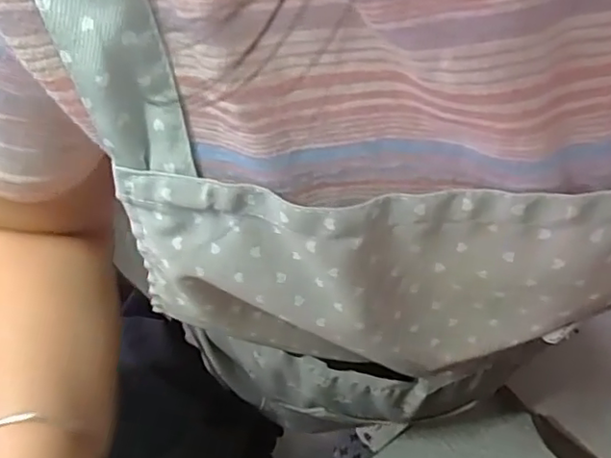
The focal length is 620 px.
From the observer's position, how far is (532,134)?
0.654ft

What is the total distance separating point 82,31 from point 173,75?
3.1 cm

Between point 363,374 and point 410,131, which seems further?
point 363,374

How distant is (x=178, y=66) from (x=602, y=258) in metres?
0.159

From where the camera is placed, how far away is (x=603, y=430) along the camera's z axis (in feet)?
1.878

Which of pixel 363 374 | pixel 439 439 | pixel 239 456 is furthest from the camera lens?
pixel 439 439

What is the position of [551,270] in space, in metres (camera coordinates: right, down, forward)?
(0.088, 0.016, 0.229)

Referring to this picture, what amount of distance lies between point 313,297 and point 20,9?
145 mm

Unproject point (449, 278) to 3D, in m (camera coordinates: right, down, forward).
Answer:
(0.057, 0.021, 0.252)

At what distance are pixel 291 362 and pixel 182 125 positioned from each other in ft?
0.812

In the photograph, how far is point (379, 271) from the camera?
0.245 metres

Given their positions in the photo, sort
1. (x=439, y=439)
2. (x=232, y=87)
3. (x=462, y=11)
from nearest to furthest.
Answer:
(x=462, y=11) → (x=232, y=87) → (x=439, y=439)

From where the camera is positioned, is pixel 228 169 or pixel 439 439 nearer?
pixel 228 169

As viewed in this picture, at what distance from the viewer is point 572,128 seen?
200mm

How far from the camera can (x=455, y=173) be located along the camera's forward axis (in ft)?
0.719

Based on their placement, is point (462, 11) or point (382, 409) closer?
point (462, 11)

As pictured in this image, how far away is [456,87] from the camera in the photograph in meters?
0.190

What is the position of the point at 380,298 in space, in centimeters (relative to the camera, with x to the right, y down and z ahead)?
(3.0, 2.9, 25.4)

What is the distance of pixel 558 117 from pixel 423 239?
6.1 centimetres

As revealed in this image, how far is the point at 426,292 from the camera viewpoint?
0.260m

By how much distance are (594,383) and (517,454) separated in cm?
10.0

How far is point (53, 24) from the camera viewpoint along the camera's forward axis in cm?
20.2

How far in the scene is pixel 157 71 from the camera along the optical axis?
212mm
